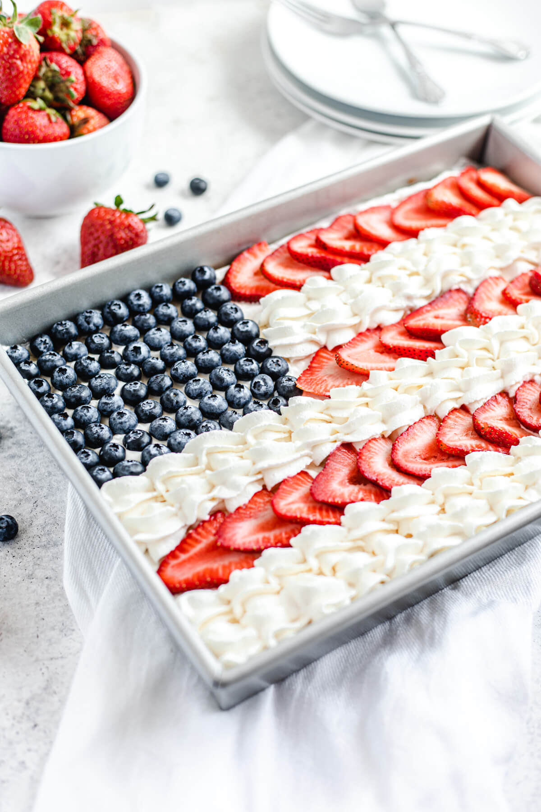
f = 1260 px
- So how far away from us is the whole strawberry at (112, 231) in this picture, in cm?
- About 66.0 centimeters
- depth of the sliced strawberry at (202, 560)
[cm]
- About 54.8 centimeters
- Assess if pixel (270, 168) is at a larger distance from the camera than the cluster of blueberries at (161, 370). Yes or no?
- Yes
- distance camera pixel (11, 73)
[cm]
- About 64.4 centimeters
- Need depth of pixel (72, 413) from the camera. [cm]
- About 60.1 centimeters
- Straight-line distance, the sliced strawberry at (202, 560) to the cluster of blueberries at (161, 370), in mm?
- About 111 millimeters
